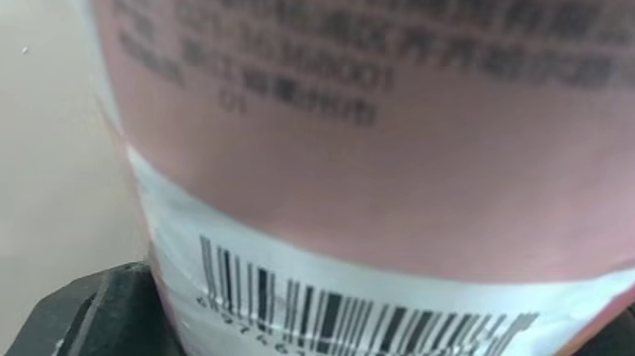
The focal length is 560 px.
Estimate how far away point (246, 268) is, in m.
0.053
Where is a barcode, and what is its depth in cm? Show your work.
Pixel: (345, 329)
Edge pixels: (206, 285), (503, 353)
Apparent size = √((503 − 206)² + (353 − 285)²) = 305 px
Actual size ≈ 3.0 cm
Distance = focal length × actual size ÷ apparent size = 560 × 3.0 ÷ 305 = 5.5 cm
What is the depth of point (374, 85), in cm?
3.7
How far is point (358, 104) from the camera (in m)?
0.038
